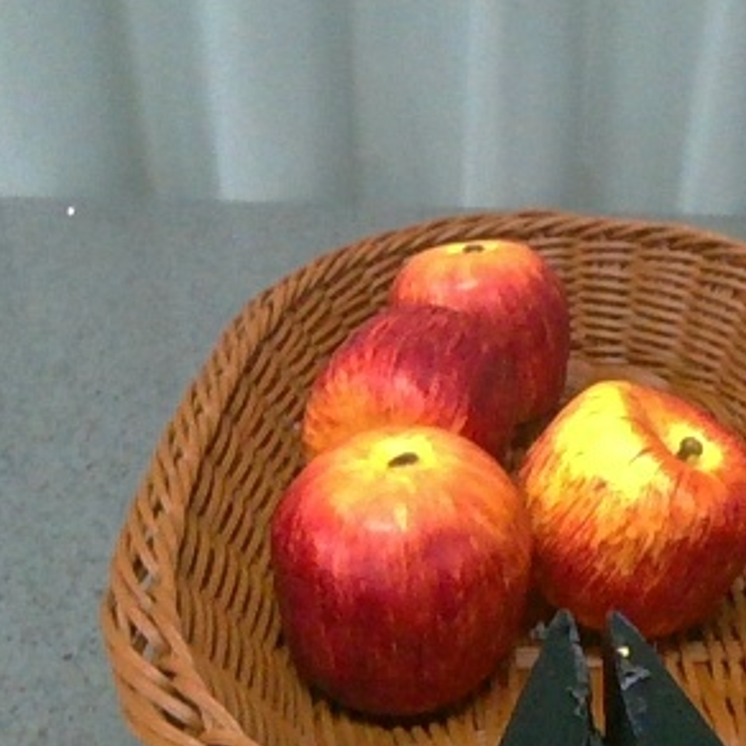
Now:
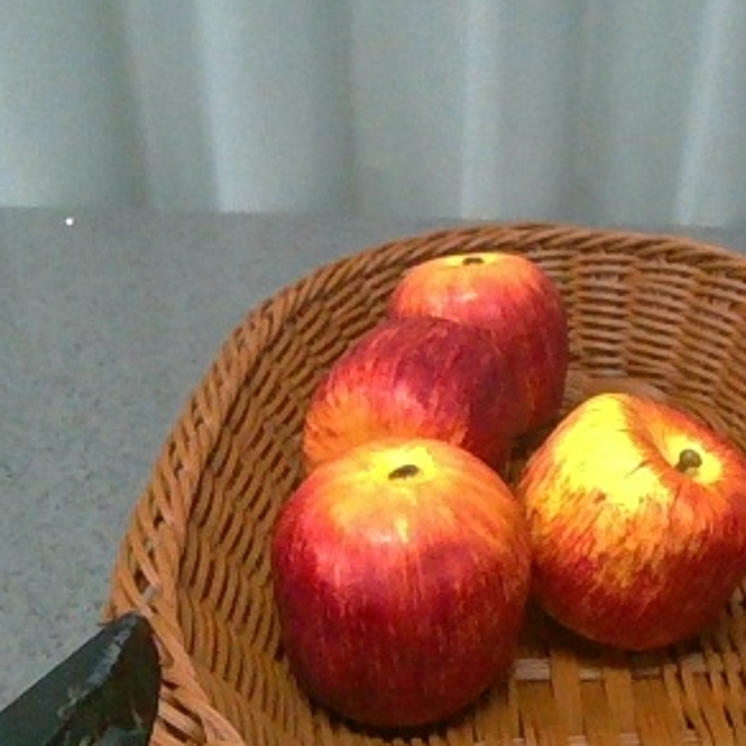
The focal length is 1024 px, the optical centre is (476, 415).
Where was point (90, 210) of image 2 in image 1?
[92, 200]
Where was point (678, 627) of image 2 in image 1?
[679, 615]
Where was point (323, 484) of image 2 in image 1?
[322, 472]
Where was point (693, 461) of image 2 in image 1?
[694, 449]
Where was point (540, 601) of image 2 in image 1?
[541, 590]
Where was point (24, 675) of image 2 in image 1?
[25, 664]
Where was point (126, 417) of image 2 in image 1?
[127, 407]
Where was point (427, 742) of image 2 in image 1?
[428, 730]
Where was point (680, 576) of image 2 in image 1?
[681, 564]
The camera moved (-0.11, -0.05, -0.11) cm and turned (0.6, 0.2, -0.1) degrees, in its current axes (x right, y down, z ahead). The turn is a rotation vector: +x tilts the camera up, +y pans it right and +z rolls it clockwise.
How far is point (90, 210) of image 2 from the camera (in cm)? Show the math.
Match in image 1: (92, 200)
Lens distortion: small
Without the rotation = (92, 200) rotated by (-0.6, -0.2, 0.1) degrees = (89, 210)
Shift in x = 89 − 90 = -1 px, too small to triangulate
Depth by eye ≈ 66.4 cm
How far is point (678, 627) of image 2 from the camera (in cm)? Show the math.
Match in image 1: (679, 615)
Lens distortion: small
Without the rotation = (679, 615) rotated by (-0.6, -0.2, 0.1) degrees = (675, 626)
Shift in x = 675 − 678 = -3 px, too small to triangulate
Depth by eye ≈ 27.2 cm
